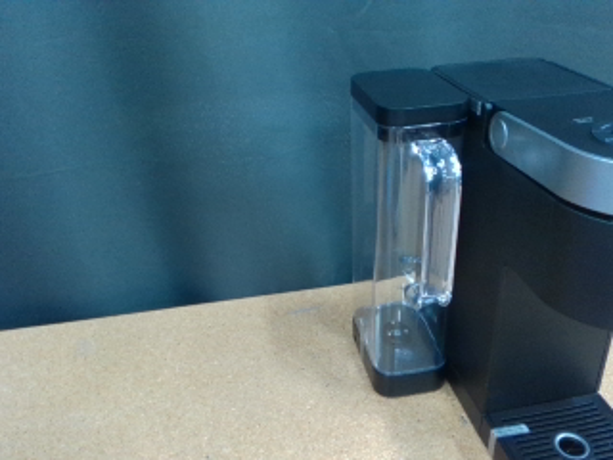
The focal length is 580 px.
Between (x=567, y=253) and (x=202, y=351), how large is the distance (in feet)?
1.431

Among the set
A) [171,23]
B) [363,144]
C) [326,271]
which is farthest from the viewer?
[326,271]

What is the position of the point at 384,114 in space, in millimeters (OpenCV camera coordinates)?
(54, -91, 465)

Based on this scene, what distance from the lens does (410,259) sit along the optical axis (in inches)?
19.85

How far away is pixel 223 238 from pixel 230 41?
23.9 centimetres

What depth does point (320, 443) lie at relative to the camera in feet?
1.824

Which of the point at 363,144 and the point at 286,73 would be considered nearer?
the point at 363,144

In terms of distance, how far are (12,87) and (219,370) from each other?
37.5 centimetres

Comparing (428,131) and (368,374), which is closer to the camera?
(428,131)

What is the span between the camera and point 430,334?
583 mm

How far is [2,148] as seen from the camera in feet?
2.150

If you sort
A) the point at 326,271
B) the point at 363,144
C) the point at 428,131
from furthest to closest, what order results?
1. the point at 326,271
2. the point at 363,144
3. the point at 428,131

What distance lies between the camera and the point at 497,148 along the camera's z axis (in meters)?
0.448

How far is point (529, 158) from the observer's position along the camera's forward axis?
40.5cm

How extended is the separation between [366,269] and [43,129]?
0.388 meters

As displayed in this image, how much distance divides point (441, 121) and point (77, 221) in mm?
459

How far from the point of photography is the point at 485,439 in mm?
542

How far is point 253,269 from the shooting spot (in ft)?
2.490

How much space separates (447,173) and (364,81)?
133 millimetres

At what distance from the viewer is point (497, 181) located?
0.452 meters

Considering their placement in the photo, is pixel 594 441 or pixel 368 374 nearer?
pixel 594 441

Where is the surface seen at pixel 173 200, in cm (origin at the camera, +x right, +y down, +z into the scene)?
(-17.1, -3.5, 70.4)

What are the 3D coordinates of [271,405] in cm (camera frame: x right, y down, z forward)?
(-4.6, 17.9, 60.0)
